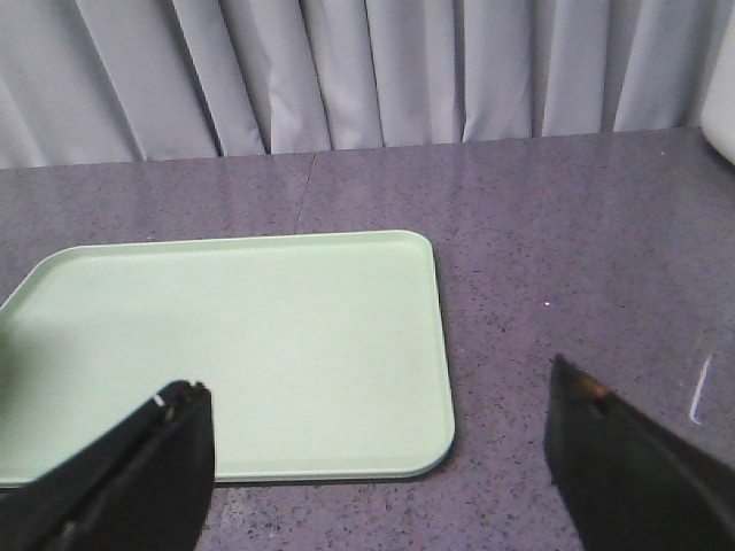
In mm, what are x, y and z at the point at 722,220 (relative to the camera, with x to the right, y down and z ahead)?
(342, -39, 544)

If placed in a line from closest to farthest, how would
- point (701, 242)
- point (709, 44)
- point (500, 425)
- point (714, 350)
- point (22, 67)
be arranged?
point (500, 425)
point (714, 350)
point (701, 242)
point (709, 44)
point (22, 67)

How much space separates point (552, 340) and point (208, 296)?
0.29 meters

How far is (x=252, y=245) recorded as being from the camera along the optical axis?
1.825 feet

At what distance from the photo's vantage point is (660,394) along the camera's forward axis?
381 mm

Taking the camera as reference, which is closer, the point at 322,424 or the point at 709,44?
the point at 322,424

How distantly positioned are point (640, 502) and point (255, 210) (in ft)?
1.92

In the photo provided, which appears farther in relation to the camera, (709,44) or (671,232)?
(709,44)

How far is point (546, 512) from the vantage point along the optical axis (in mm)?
320

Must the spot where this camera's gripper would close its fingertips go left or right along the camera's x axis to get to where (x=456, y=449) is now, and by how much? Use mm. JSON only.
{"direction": "right", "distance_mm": 55}

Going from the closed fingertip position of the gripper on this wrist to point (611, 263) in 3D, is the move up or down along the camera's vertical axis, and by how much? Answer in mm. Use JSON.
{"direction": "up", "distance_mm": 31}

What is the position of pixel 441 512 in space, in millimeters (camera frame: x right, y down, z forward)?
(44, 143, 325)

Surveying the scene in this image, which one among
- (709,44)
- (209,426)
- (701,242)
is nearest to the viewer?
(209,426)

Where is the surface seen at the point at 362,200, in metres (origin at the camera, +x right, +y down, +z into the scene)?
(-0.002, -0.070, 0.636)

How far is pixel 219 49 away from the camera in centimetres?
68.6

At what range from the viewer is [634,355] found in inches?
16.20

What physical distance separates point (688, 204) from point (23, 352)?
0.62 m

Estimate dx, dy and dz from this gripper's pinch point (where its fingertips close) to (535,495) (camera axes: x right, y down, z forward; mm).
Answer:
(96, 103, 213)

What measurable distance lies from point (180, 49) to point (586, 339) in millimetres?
568

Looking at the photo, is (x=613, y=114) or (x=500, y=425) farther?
(x=613, y=114)

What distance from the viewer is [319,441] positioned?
367mm

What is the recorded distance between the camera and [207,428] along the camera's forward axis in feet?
0.37

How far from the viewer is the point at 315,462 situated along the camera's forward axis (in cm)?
35.5

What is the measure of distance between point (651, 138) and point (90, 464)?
29.84 inches

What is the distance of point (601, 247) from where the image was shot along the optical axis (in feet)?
1.72

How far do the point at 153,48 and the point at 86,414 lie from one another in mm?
461

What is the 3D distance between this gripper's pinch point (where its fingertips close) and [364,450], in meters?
0.26
